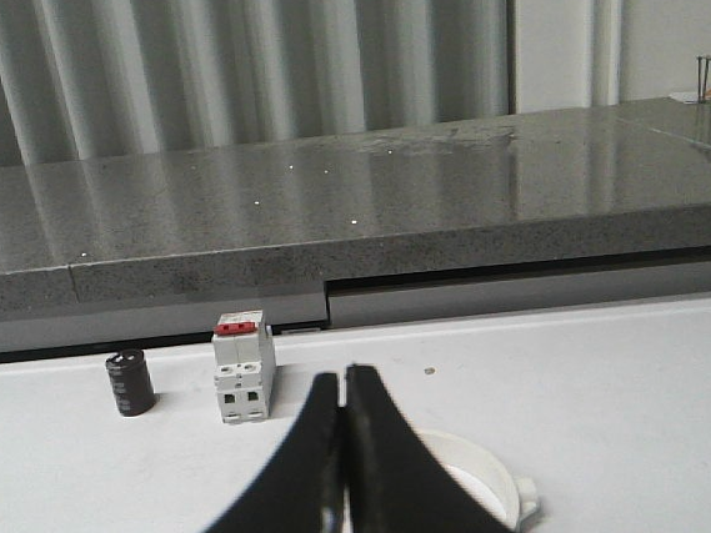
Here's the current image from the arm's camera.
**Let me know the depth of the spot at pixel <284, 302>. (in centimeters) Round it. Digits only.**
61

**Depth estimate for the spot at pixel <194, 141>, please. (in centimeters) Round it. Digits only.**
110

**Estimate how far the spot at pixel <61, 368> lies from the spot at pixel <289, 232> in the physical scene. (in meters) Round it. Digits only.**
0.25

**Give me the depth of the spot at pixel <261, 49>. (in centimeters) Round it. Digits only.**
103

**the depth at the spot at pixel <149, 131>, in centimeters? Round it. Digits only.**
106

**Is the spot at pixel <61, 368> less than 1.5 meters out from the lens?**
yes

